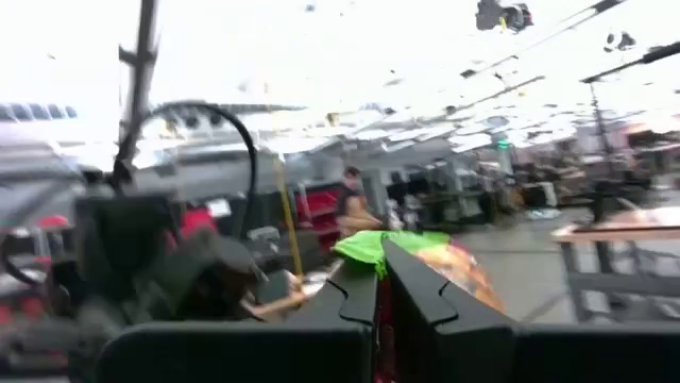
What's the z-distance of the spot at pixel x=461, y=132 from the camera?
A) 10 ft B) 18 ft C) 5 ft
B) 18 ft

What is the true 3D distance from the spot at pixel x=104, y=212 to the spot at pixel x=50, y=132?
A) 14 ft B) 109 ft C) 28 ft D) 56 ft
A) 14 ft

How far does the camera sit from the spot at pixel x=267, y=64?
A) 13 ft B) 18 ft
A) 13 ft

